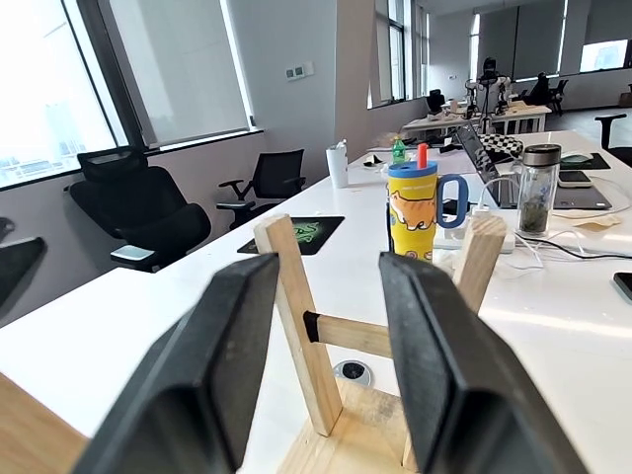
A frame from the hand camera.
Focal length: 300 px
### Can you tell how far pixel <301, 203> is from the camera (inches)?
37.1 inches

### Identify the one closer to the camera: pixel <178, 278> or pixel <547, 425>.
Pixel <547, 425>

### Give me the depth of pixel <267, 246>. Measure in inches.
6.9 inches

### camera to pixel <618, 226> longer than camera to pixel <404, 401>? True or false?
True

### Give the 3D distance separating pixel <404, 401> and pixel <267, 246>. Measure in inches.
4.7 inches

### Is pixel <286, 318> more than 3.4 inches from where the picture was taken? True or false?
True

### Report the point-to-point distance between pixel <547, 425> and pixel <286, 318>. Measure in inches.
6.6 inches

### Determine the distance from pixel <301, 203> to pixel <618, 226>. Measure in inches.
28.7 inches

